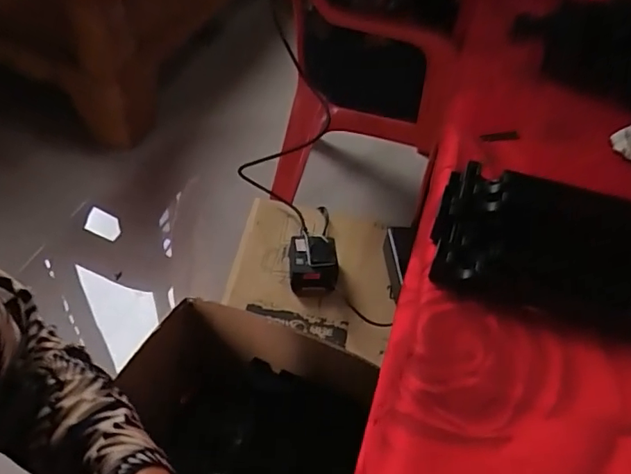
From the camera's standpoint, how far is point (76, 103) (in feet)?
4.008

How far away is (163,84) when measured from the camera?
128.8 cm

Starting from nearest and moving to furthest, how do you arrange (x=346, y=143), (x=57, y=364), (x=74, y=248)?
1. (x=57, y=364)
2. (x=346, y=143)
3. (x=74, y=248)

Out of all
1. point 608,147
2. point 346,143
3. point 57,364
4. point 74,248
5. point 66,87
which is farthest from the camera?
point 74,248

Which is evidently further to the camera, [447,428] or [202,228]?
[202,228]

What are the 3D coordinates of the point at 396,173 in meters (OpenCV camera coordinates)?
(0.208, -0.163, 1.373)

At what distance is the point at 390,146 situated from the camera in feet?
4.377

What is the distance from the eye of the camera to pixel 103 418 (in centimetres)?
30.6

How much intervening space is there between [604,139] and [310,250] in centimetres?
43.5

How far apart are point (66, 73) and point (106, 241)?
0.684 m

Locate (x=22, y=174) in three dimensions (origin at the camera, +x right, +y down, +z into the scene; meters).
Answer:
(-0.752, -0.159, 1.364)

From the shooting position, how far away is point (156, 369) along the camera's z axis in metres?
0.746

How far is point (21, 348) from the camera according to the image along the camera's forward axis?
0.316 m

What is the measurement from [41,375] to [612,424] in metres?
0.402

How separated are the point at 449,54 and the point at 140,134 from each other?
0.792 meters

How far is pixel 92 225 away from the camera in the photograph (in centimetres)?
166.5

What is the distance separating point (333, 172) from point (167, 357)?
79.8cm

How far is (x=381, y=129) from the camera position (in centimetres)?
99.2

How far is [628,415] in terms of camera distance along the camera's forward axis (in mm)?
399

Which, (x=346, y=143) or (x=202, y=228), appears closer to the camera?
(x=346, y=143)

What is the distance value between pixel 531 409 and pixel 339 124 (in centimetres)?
71.8

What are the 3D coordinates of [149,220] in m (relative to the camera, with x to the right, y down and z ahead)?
(-0.523, -0.051, 1.670)

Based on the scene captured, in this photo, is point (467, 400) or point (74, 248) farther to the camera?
point (74, 248)
